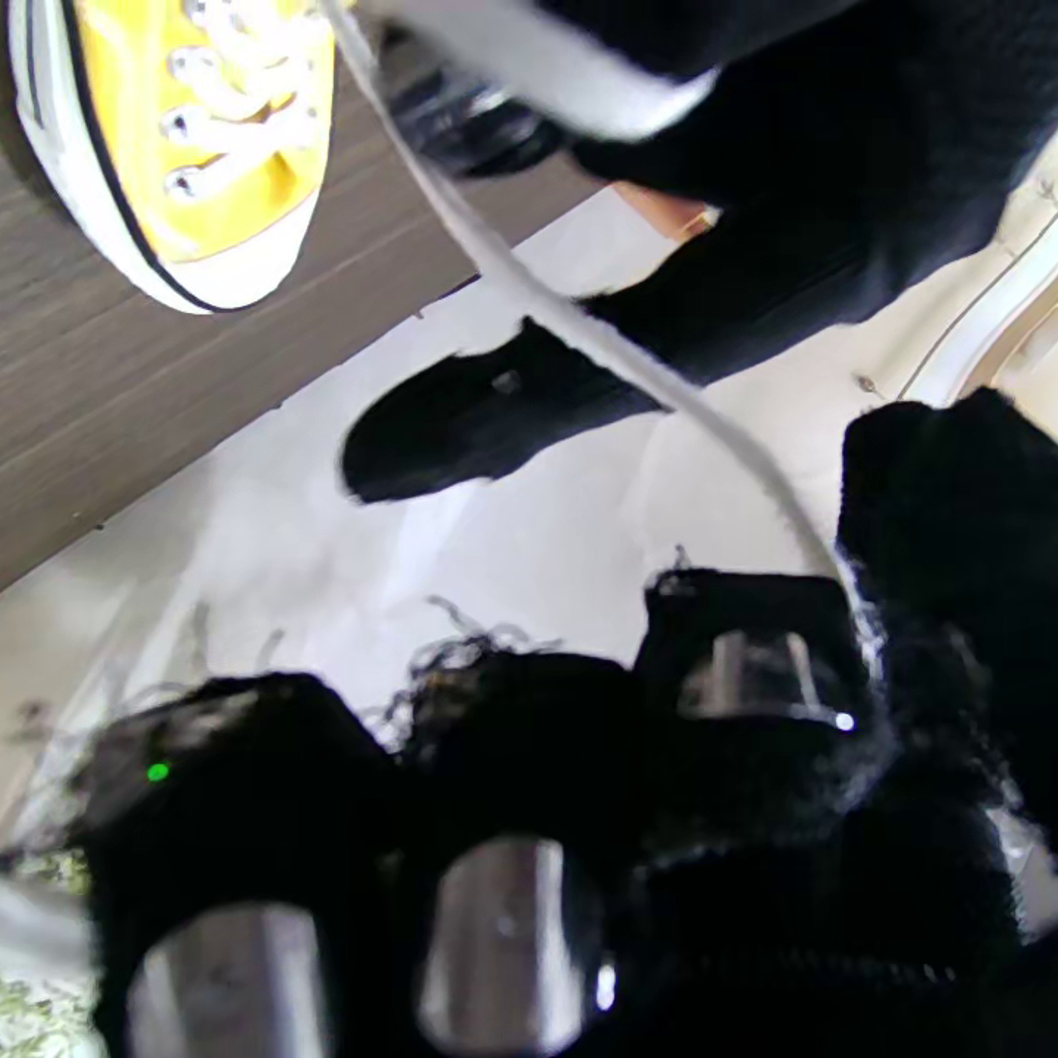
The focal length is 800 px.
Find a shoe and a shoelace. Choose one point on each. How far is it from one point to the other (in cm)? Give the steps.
Shoe: at (174, 85), depth ≈ 19.5 cm
Shoelace: at (252, 68), depth ≈ 20.7 cm
Difference across the image ≈ 1.8 cm
Depth difference = 20.7 − 19.5 = 1.2 cm
Distance = √(difference across the image² + depth difference²) = √(1.8² + 1.2²) = 2.2 cm
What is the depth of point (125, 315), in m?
0.31
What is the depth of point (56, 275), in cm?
26.2
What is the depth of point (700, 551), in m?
0.62
